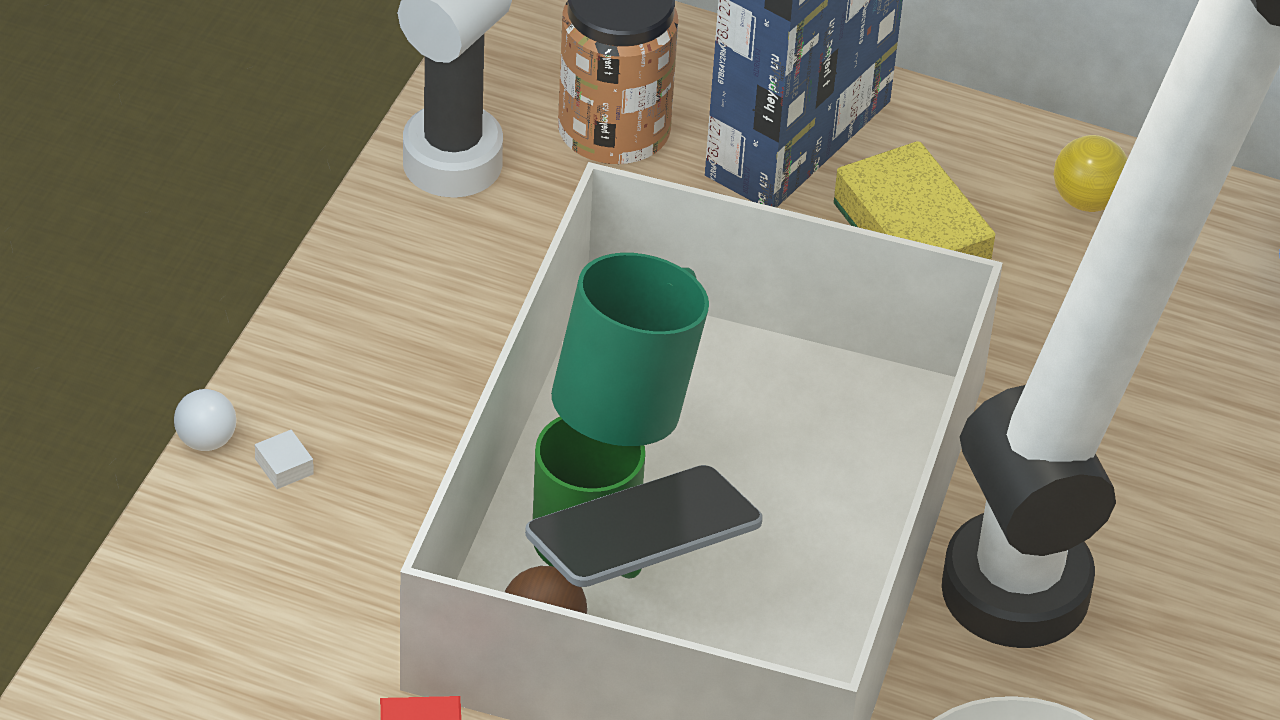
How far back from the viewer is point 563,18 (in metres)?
2.851

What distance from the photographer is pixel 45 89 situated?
13.330 ft

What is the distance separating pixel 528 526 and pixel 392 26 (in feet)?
5.573

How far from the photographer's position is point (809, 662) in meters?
2.587

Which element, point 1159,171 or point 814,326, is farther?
point 814,326

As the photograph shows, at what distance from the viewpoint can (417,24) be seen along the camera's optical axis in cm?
277.5

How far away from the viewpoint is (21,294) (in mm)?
3857

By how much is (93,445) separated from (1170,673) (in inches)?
56.37

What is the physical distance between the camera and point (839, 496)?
2.690 m

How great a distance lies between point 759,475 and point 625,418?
0.528 ft

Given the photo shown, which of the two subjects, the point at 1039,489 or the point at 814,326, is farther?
the point at 814,326

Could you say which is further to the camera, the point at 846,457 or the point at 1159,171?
the point at 846,457

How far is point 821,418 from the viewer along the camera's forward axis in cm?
274.0

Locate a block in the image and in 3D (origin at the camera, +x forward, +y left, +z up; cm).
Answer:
[284,459], at (267.3, 24.4, -6.8)

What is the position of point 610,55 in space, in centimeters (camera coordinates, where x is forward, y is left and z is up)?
(282.7, 2.1, 22.1)

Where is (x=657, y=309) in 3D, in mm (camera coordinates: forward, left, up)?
(2621, -12, 34)

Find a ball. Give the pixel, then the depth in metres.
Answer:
(205, 420), 2.665 metres

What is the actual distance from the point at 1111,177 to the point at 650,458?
0.425 meters

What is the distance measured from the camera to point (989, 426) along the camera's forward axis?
2.538 m
